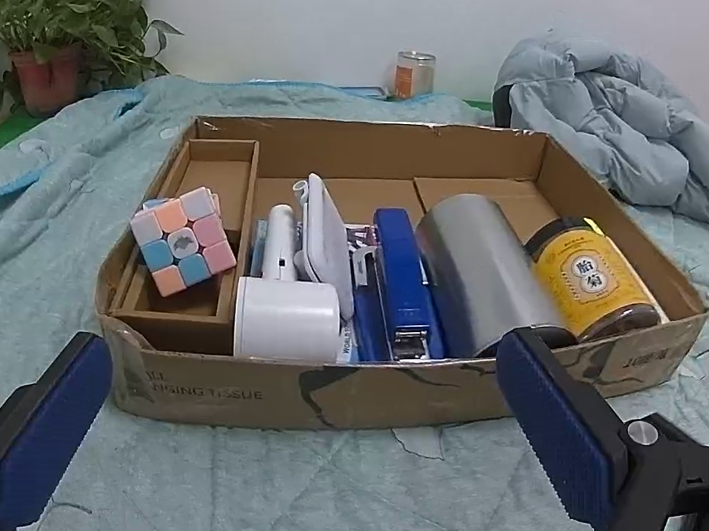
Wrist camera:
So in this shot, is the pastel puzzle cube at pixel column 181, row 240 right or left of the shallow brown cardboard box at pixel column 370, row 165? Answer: left
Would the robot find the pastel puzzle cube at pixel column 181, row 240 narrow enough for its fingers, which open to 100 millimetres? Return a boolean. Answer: True
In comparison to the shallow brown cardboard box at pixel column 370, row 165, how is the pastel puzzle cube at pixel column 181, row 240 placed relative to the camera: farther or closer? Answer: closer
